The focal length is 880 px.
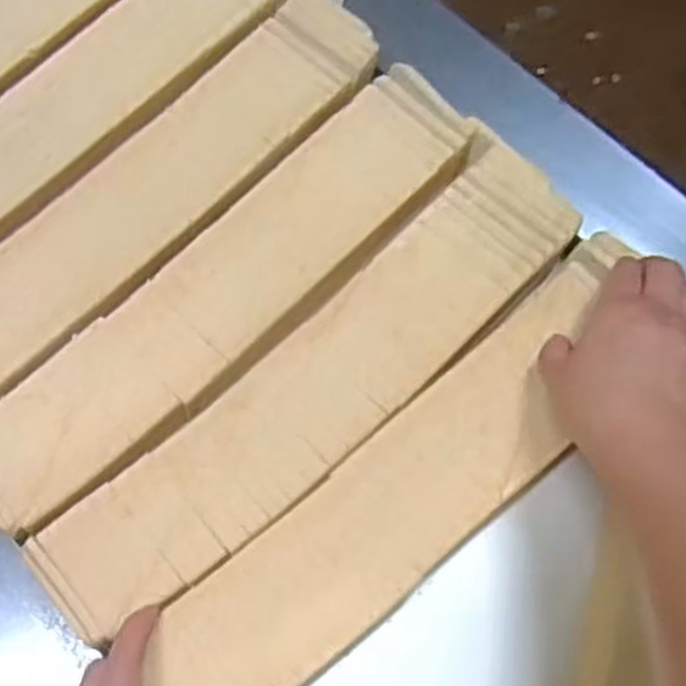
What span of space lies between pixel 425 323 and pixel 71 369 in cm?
21.4

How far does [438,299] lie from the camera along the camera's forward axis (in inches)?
21.38

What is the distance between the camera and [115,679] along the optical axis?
1.373 ft

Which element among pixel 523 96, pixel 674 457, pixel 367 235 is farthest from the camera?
pixel 523 96

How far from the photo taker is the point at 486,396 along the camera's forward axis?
523mm

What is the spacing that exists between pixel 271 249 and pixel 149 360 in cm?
10.3

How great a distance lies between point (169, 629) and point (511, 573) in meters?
0.212

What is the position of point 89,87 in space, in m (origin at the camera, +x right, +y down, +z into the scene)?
(-0.171, -0.170, 0.579)

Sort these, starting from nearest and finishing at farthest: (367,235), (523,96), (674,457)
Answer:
1. (674,457)
2. (367,235)
3. (523,96)

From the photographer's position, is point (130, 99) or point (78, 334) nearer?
point (78, 334)

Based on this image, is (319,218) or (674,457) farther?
(319,218)

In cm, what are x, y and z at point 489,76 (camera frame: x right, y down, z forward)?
(9.6, -18.4, 65.3)

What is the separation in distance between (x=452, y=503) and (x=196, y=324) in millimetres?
182

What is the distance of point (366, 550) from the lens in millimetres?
485

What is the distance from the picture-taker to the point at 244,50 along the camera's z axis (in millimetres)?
600

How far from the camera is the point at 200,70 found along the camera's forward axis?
59.3 cm

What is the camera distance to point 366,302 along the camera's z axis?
0.538 meters

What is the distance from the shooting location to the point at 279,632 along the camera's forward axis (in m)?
0.465

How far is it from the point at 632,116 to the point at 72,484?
69.08 inches

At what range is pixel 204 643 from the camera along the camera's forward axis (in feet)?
1.499

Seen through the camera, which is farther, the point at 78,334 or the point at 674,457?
the point at 78,334

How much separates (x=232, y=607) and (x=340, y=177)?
275 mm

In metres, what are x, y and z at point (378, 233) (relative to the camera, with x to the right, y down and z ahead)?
(0.018, -0.066, 0.556)
